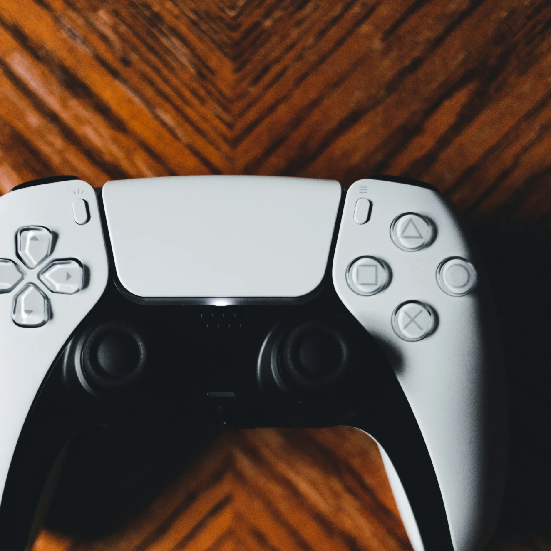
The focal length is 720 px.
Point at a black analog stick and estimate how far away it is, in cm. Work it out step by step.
Location: (314, 356)
Endpoints: (279, 366), (349, 347)
Span in the image = √((349 - 279)² + (366 - 347)²) = 73 px
Physical span ≈ 2.0 cm
Depth = focal length × physical span / span in the image = 720 × 2.0 / 73 = 19.7 cm
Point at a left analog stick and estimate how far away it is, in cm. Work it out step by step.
Location: (112, 358)
Endpoints: (89, 388), (135, 328)
Span in the image = √((135 - 89)² + (388 - 328)²) = 76 px
Physical span ≈ 2.0 cm
Depth = focal length × physical span / span in the image = 720 × 2.0 / 76 = 18.9 cm
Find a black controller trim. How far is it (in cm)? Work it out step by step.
Location: (197, 405)
Endpoints: (32, 405), (404, 397)
Span in the image = √((404 - 32)² + (405 - 397)²) = 372 px
Physical span ≈ 10.8 cm
Depth = focal length × physical span / span in the image = 720 × 10.8 / 372 = 20.9 cm
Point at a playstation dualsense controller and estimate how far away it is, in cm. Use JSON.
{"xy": [223, 340], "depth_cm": 20.7}
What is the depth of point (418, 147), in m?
0.259
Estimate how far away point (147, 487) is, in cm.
24.9
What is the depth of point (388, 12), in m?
0.263
